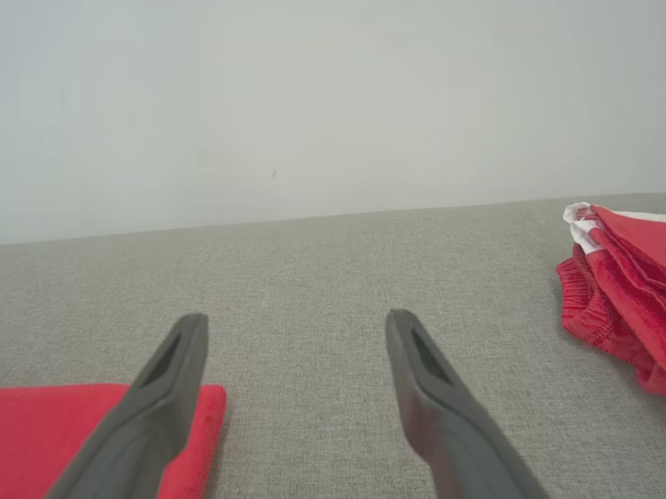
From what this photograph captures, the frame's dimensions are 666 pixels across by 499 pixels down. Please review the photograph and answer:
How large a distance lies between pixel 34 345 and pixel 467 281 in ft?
1.03

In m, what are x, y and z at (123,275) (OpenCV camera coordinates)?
(-0.185, 0.023, 0.385)

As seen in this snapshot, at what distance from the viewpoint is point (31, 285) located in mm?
385

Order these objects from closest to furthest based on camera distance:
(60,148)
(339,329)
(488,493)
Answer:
(488,493)
(339,329)
(60,148)

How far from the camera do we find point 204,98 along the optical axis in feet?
1.98

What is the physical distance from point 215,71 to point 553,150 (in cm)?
44.3

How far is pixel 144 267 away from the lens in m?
0.40

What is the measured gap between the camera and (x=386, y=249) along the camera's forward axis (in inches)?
15.27

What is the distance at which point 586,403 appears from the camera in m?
0.22

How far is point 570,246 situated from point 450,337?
0.16 meters

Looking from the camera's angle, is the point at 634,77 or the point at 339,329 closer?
the point at 339,329

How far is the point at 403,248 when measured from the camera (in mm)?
385

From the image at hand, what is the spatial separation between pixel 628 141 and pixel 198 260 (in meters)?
0.55

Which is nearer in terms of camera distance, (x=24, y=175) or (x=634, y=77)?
(x=634, y=77)

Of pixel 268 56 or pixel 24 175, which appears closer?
pixel 268 56

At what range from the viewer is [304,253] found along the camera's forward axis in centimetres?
39.2

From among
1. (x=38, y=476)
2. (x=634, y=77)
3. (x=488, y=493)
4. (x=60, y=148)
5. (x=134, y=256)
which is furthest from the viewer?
(x=60, y=148)

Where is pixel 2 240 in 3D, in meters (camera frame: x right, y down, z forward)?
(-0.540, -0.016, 0.704)

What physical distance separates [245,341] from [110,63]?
1.583 feet

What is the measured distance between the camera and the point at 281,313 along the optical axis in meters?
0.31

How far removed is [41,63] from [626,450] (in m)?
0.73

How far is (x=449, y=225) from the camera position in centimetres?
42.6

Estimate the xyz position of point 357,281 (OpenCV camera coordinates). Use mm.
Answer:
(18, 25, 339)
